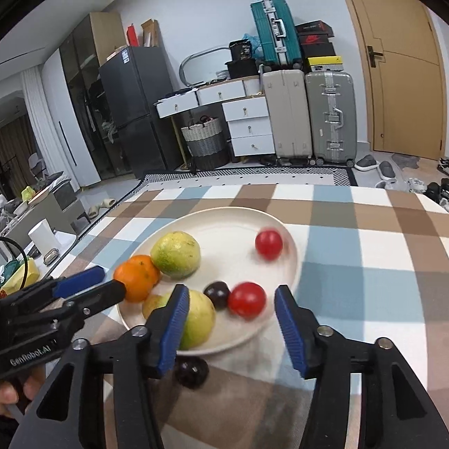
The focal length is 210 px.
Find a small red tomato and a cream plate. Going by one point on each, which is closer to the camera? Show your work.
Small red tomato: pixel (247, 298), depth ≈ 16.0 cm
Cream plate: pixel (224, 232), depth ≈ 27.3 cm
Comparison: 16.0 < 27.3
Answer: small red tomato
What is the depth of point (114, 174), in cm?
243.5
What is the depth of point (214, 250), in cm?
25.3
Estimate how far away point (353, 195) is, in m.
0.290
